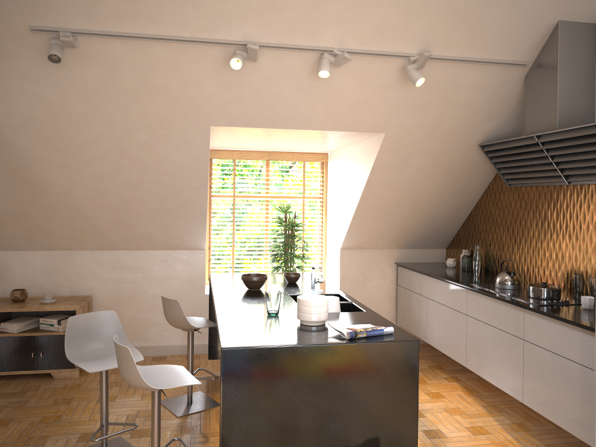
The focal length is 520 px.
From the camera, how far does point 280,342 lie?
2.54 m

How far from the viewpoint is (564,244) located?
4008 millimetres

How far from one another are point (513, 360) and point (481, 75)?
2.12 m

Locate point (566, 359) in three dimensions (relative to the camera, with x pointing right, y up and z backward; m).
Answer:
(1.62, -0.95, -3.12)

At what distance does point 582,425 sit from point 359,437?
1.41 meters

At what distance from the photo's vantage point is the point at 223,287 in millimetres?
4070

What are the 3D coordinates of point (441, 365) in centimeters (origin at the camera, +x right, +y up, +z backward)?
(142, -162, -509)

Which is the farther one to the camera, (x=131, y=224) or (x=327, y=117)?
(x=131, y=224)

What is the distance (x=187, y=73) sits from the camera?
3.66 metres

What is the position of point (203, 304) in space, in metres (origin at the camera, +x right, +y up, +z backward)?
(-0.99, -1.08, -5.39)

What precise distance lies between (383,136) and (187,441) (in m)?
2.77

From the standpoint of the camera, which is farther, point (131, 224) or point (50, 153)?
point (131, 224)

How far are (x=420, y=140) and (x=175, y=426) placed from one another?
298cm

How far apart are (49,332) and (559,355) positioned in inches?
159

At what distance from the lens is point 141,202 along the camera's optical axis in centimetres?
470

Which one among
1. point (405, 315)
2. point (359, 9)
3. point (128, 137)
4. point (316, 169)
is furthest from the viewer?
point (316, 169)

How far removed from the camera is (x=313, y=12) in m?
3.40

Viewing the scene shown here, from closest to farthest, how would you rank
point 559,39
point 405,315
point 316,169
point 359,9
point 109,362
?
1. point 109,362
2. point 359,9
3. point 559,39
4. point 405,315
5. point 316,169

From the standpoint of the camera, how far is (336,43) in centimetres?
360

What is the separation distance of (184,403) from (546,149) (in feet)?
11.1

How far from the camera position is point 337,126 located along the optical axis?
4219 millimetres

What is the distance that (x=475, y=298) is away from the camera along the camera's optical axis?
4146mm

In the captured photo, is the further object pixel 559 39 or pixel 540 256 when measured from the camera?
pixel 540 256
